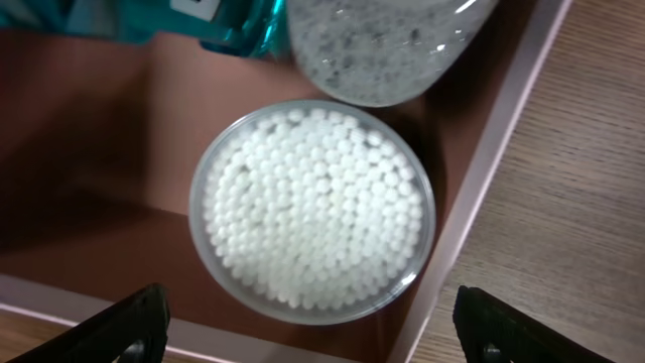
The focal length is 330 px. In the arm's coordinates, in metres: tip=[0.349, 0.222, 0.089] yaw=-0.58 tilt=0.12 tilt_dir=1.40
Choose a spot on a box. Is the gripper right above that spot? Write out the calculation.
Box: pixel (117, 110)
Spot straight below the gripper: (321, 265)
Gap right in the image ≈ -0.121 m
Gap up in the image ≈ 0.043 m
Image right, in the arm's axes = (cos(yaw), sin(yaw)) = (cos(-0.58), sin(-0.58)) = (0.836, -0.548)
Image up, in the arm's axes = (-sin(yaw), cos(yaw)) = (0.548, 0.836)
Move = gap right × image right + gap up × image up = -0.121 × (0.836, -0.548) + 0.043 × (0.548, 0.836) = (-0.078, 0.102) m
Target = tip + move = (0.349, 0.222) + (-0.078, 0.102) = (0.271, 0.324) m
Length of the move = √((-0.078)² + 0.102²) = 0.128 m
Lined up (within 0.02 m)? 0.128 ≥ 0.02, so no
